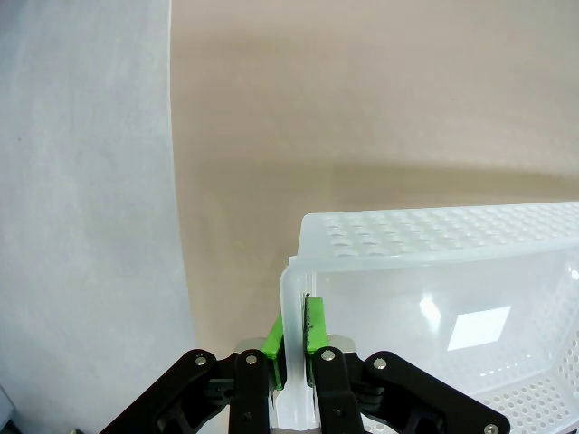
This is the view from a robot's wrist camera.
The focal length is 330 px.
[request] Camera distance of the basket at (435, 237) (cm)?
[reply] I'd say 12.4cm.
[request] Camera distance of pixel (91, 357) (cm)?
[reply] I'd say 156.5cm.
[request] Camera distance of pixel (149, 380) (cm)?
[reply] I'd say 156.7cm.
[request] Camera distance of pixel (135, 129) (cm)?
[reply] I'd say 108.4cm.
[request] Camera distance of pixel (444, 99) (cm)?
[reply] I'd say 16.8cm.
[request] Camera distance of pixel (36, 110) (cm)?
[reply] I'd say 107.4cm.
